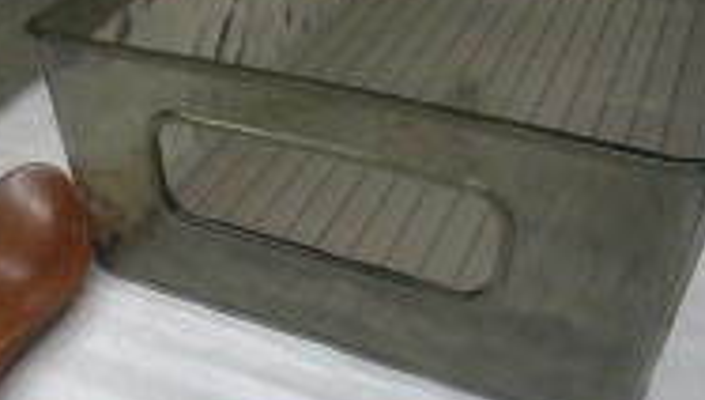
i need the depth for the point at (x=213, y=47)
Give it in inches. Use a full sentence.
Seen from the camera, the point at (x=213, y=47) lies at a depth of 10.7 in.
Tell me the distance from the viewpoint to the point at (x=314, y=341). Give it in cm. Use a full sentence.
The camera is separated from the point at (x=314, y=341) by 21.2 cm.
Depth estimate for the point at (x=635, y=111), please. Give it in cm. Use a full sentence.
The estimated depth of the point at (x=635, y=111) from the camera is 29.3 cm.
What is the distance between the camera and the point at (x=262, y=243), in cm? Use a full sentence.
Measured from the camera, the point at (x=262, y=243) is 19.8 cm away.
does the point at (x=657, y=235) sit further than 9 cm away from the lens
Yep
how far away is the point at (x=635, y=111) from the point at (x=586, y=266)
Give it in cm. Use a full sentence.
In the real scene, the point at (x=586, y=266) and the point at (x=635, y=111) are separated by 14.3 cm, point to point.
